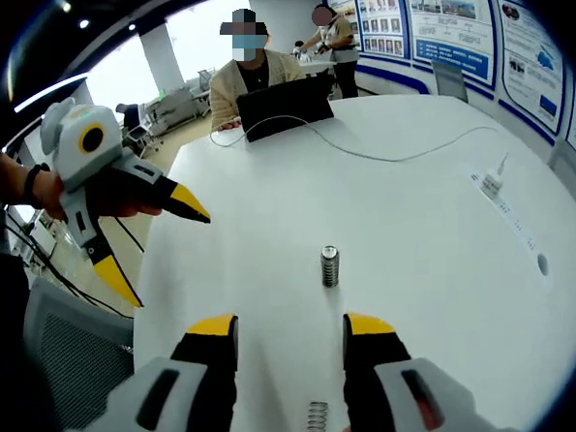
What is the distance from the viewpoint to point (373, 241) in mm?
218

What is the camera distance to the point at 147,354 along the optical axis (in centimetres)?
15.8

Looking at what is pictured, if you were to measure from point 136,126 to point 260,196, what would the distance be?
3.595 metres

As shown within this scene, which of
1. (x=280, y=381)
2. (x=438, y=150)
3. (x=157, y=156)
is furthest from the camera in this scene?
(x=157, y=156)

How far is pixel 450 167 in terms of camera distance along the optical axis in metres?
0.278

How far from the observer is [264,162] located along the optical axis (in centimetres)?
37.4

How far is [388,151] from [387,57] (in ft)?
9.605

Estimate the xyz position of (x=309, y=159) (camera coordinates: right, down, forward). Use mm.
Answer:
(38, -101, 352)

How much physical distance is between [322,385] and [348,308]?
0.079 metres

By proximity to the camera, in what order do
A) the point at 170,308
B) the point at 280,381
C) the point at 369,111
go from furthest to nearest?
the point at 369,111 > the point at 170,308 > the point at 280,381

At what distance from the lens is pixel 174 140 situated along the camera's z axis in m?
3.009

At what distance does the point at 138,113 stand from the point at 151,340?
369.1cm

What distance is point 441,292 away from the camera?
0.156m

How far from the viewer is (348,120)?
447 mm

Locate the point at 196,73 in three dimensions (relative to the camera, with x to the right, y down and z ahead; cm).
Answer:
(-186.4, -289.2, 305.6)

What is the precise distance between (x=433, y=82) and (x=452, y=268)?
2578mm

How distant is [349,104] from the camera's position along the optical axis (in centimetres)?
53.7

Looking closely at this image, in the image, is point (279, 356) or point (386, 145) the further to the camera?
point (386, 145)

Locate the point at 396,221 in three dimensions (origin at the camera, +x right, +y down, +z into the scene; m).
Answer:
(0.135, 0.006, 0.229)

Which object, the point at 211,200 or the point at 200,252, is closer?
the point at 200,252

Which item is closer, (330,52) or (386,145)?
(386,145)

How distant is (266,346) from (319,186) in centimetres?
22.4

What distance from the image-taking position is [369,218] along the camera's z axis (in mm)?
241
